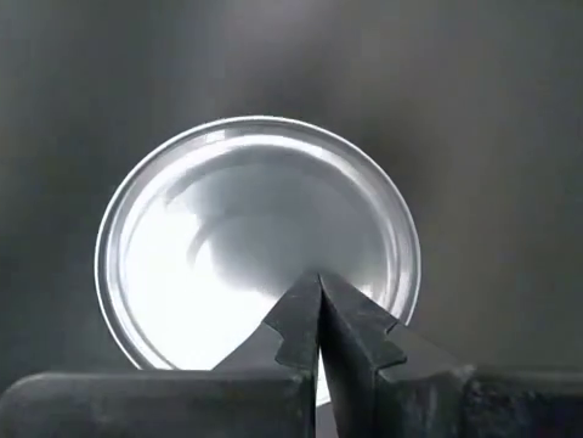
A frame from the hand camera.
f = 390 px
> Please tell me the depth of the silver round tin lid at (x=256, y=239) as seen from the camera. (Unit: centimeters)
~13.5cm
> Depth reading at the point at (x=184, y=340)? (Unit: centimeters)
~14.5cm
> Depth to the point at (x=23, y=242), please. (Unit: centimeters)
~13.7cm
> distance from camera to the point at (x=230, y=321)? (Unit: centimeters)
~14.2cm
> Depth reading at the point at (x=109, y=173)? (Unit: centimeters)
~12.9cm
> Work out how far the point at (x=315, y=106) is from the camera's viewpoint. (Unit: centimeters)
~12.5cm
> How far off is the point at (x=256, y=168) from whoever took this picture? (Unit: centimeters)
~13.3cm
